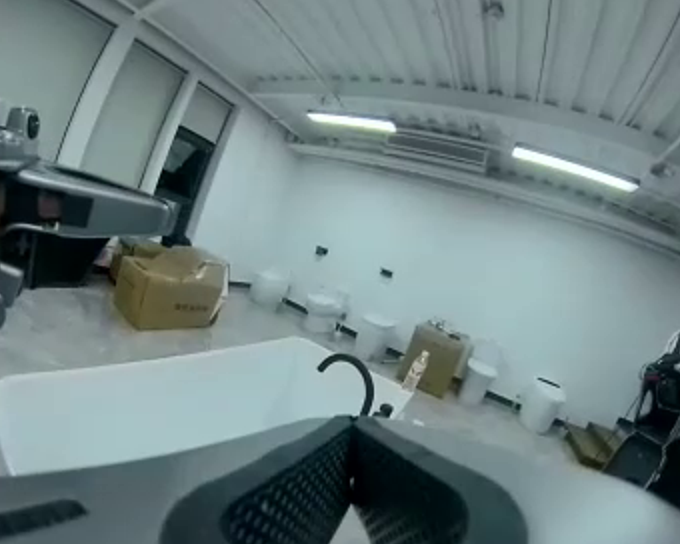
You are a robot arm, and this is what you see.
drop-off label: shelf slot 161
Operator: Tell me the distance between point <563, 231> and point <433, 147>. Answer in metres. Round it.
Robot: 1.9
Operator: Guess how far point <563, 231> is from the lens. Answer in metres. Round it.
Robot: 3.1
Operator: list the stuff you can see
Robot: Gripper, bathtub, black faucet, cardboard boxes, bottle, toilets, ceiling lights and wall outlets.
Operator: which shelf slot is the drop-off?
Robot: It's shelf slot 161.
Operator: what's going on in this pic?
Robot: A gripper camera looks across a white-walled room with a white bathtub and black faucet up front, and cardboard boxes and several toilets along the back under two lit ceiling lights.
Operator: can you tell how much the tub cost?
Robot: No, the photo doesn't show what it cost.
